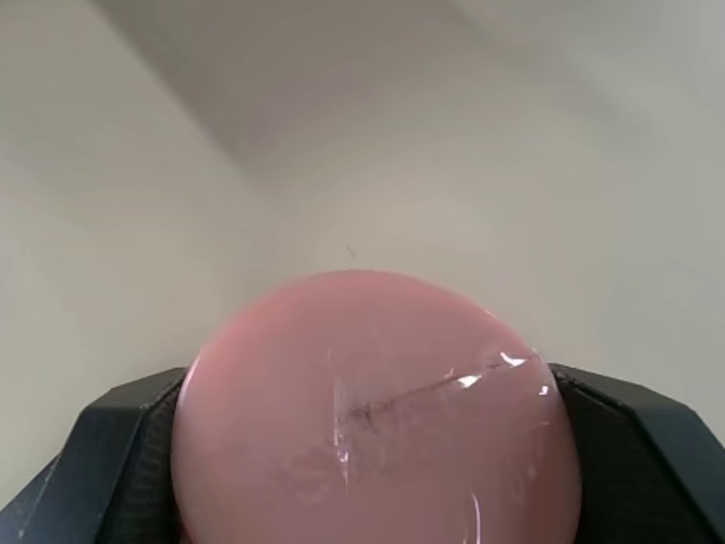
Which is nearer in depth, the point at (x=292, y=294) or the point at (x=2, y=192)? the point at (x=292, y=294)
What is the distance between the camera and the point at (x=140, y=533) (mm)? about 65 millimeters
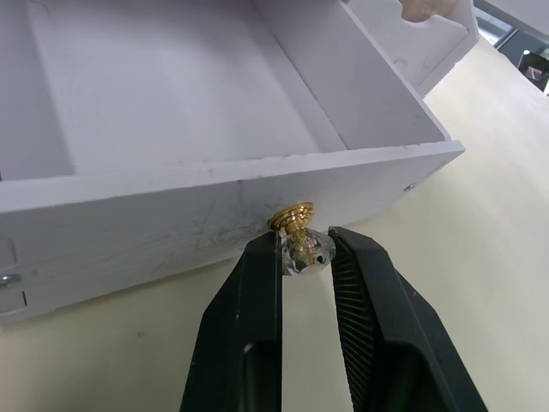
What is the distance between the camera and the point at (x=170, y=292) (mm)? about 97 millimeters
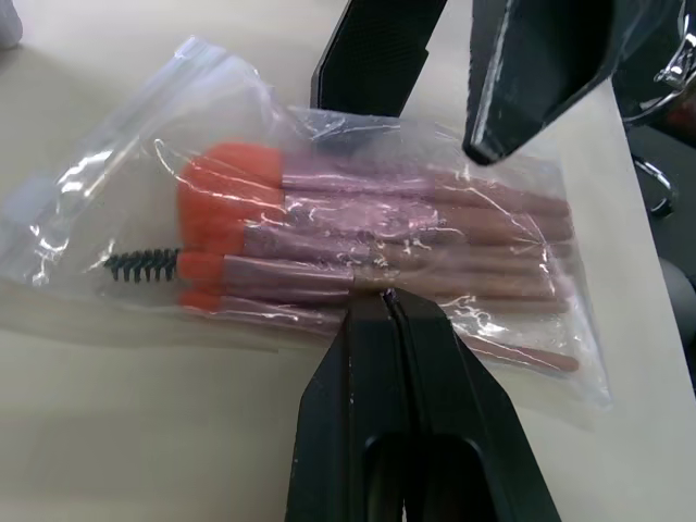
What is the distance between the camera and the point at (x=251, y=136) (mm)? about 112 millimeters
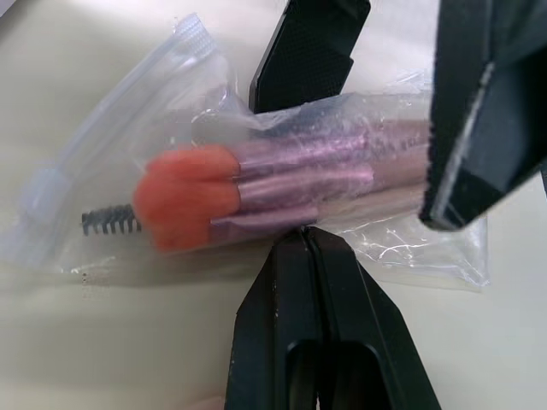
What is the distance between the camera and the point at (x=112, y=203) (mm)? about 88 millimeters
